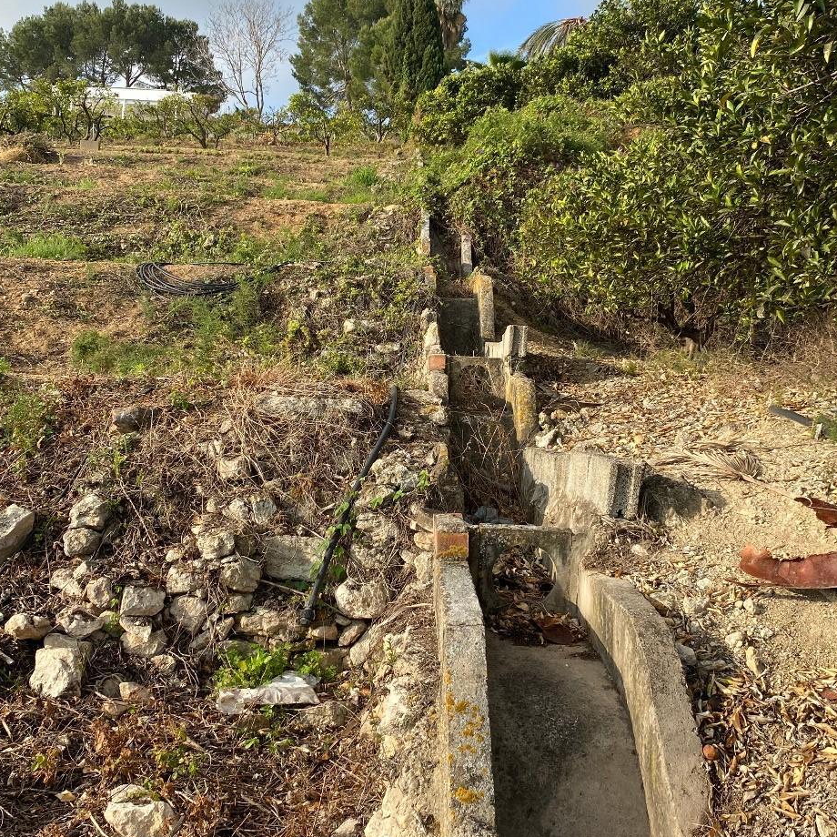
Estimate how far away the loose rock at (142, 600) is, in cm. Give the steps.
Edges: (120, 600), (164, 600)
True size ≈ 25.7 cm
Apparent size = 164 − 120 = 44 px
Focal length ≈ 760 px
Distance from the camera = focal length × true size / apparent size = 760 × 25.7 / 44 = 443.9 cm
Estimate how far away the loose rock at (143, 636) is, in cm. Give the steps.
Edges: (120, 638), (167, 638)
True size ≈ 27.0 cm
Apparent size = 167 − 120 = 47 px
Distance from the camera = focal length × true size / apparent size = 760 × 27.0 / 47 = 436.6 cm
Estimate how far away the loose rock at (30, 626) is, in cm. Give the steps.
Edges: (3, 626), (52, 627)
True size ≈ 27.5 cm
Apparent size = √((52 − 3)² + (627 − 626)²) = 49 px
Distance from the camera = focal length × true size / apparent size = 760 × 27.5 / 49 = 426.5 cm
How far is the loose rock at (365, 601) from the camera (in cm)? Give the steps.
Edges: (334, 598), (389, 598)
True size ≈ 32.7 cm
Apparent size = 389 − 334 = 55 px
Distance from the camera = focal length × true size / apparent size = 760 × 32.7 / 55 = 451.9 cm
